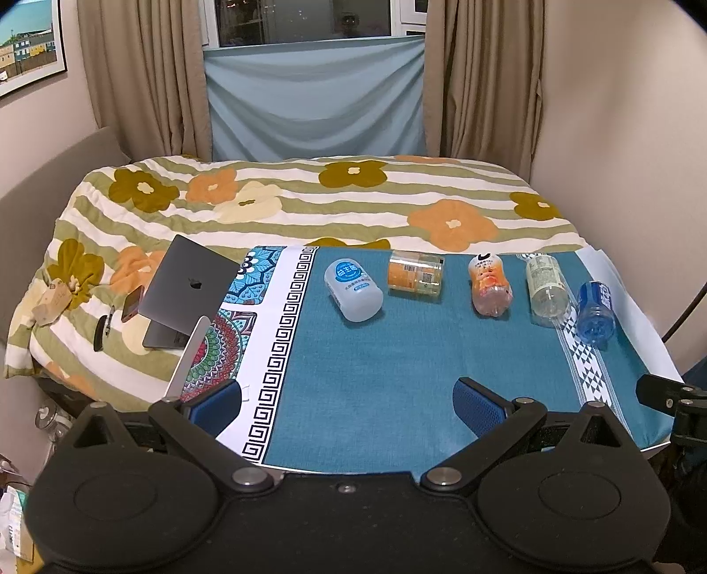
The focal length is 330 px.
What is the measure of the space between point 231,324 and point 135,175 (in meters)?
1.124

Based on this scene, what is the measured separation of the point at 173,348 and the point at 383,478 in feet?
2.496

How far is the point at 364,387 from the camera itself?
39.5cm

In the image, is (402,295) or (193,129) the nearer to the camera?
(402,295)

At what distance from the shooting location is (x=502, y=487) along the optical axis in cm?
5.3

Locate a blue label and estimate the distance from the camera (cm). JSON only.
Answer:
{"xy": [347, 271], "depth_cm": 45.5}

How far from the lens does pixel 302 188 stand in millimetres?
1164

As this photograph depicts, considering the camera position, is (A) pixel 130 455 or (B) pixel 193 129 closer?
(A) pixel 130 455

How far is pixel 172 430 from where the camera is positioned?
0.074 m

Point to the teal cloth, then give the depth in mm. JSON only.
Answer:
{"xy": [376, 375], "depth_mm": 406}

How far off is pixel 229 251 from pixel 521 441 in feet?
3.214

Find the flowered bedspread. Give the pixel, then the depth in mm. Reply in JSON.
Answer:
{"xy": [309, 208], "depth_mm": 1078}

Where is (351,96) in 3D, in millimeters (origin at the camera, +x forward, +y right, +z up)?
(1422, 18, 1062)

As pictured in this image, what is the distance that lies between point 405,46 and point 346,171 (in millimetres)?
792

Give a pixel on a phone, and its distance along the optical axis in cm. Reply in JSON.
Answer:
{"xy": [131, 303], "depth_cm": 78.2}

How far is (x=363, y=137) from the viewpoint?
158.5 centimetres

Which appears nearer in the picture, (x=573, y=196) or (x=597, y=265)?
(x=597, y=265)

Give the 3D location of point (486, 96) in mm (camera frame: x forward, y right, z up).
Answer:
(1255, 672, 1019)

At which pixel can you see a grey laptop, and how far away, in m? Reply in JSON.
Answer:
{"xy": [188, 289], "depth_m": 0.731}

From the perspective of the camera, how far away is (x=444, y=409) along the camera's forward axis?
365 mm

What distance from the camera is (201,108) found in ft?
4.399

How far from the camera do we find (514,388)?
0.376 metres
